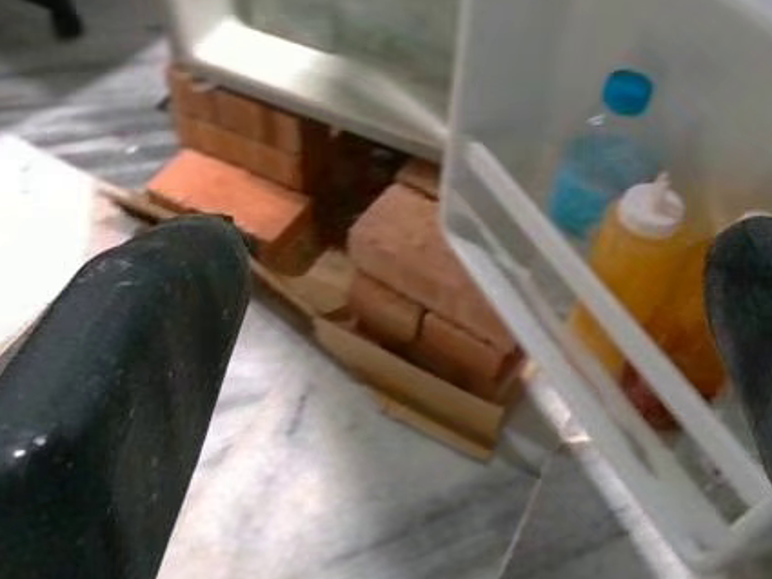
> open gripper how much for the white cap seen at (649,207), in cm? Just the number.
4
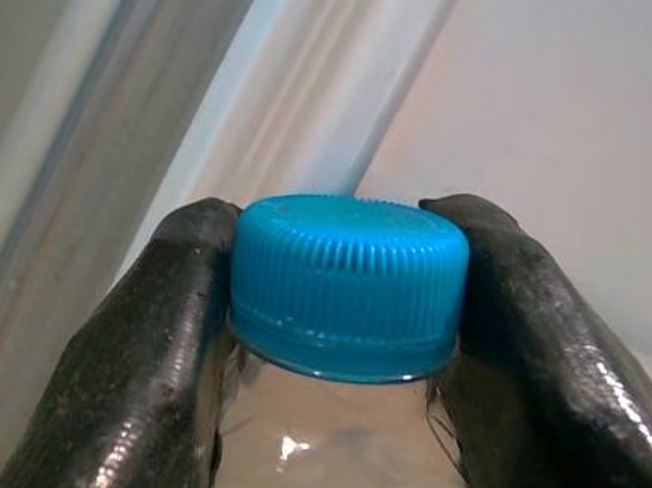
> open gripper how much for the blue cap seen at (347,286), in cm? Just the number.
3
